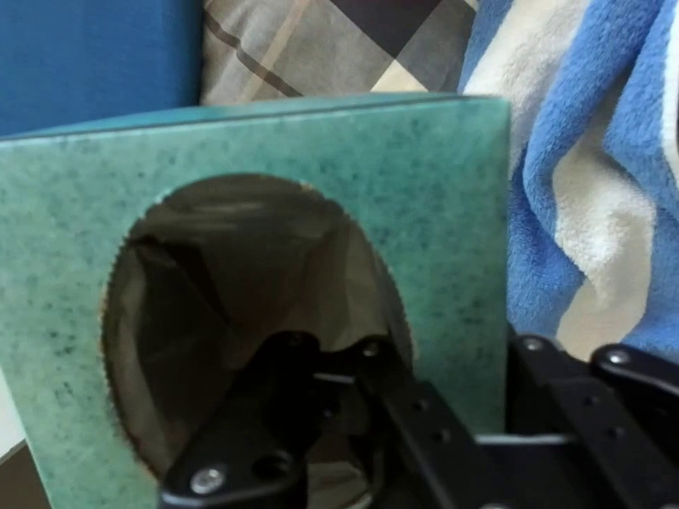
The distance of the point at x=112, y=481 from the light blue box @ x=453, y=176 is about 0.10 m.
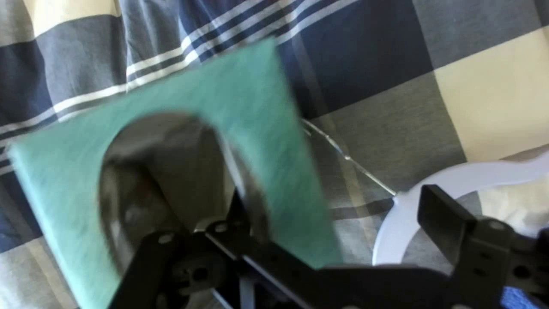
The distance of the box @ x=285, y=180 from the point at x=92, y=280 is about 0.09 m.
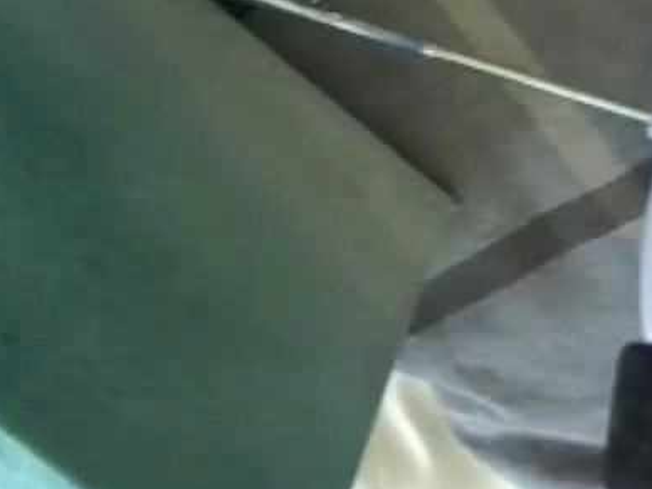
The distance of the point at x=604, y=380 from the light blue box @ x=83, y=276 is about 0.14 m.
